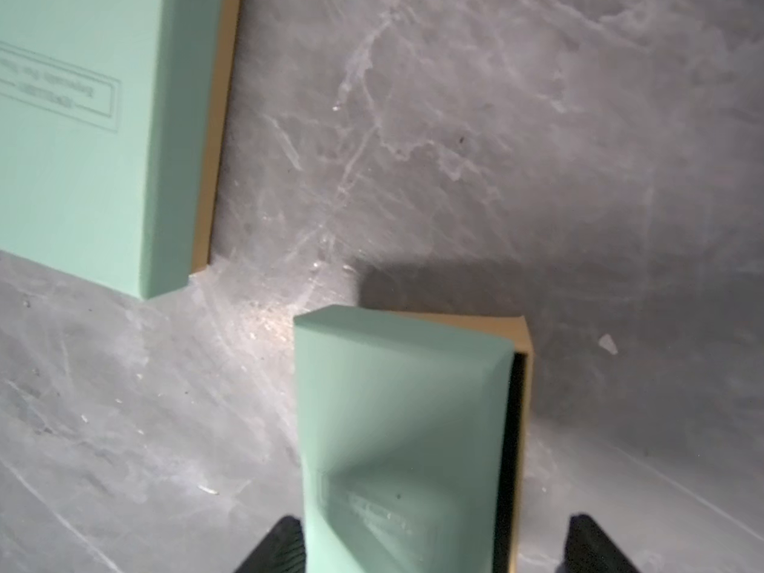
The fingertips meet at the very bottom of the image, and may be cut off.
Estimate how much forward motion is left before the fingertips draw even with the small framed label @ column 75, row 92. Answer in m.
around 0.033m
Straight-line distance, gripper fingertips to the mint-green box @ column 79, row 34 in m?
around 0.126m
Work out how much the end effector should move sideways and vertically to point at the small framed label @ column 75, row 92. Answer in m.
left 0.075m, up 0.087m
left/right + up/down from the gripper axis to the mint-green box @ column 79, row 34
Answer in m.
left 0.071m, up 0.097m
